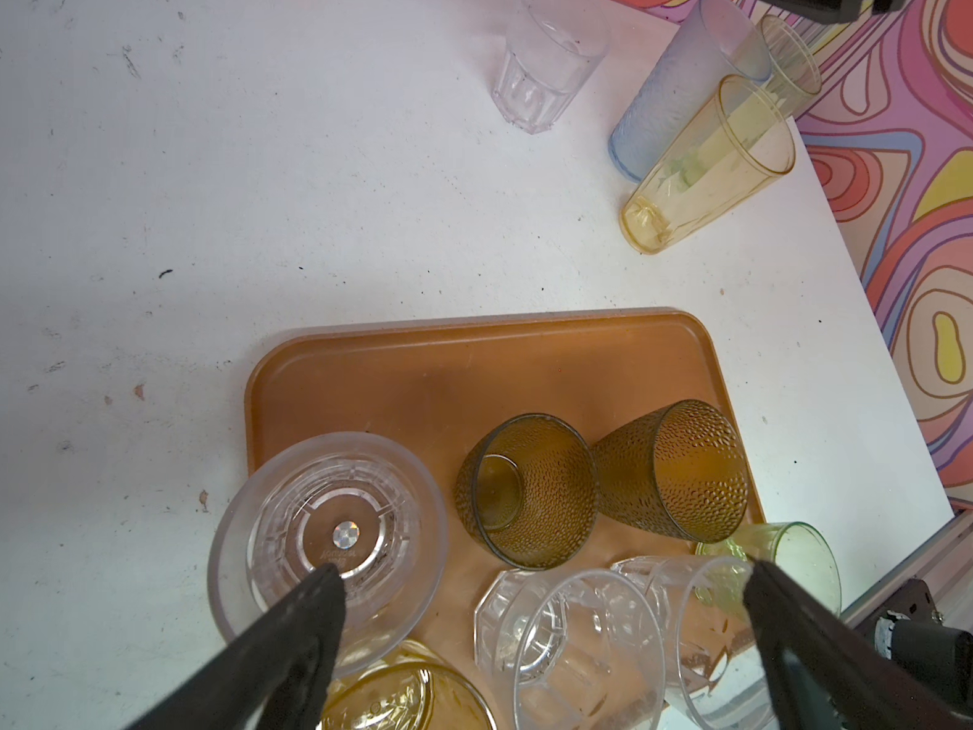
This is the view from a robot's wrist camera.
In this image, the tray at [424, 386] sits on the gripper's left.
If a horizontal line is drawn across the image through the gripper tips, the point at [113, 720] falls below it.
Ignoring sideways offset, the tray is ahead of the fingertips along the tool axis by 18.3 centimeters.
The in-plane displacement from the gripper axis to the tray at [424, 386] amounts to 7.9 centimeters to the left and 5.9 centimeters down.
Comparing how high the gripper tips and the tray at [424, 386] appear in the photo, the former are lower.
